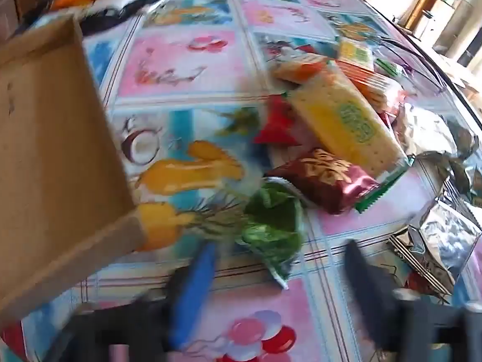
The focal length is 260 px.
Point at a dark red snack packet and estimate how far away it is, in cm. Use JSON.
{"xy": [326, 179], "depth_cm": 15.6}
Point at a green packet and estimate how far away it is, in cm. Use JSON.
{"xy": [272, 232], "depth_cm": 13.0}
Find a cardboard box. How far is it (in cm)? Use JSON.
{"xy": [72, 228], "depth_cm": 12.1}
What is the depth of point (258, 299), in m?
0.137
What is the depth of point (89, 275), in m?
0.114
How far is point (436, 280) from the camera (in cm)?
15.6
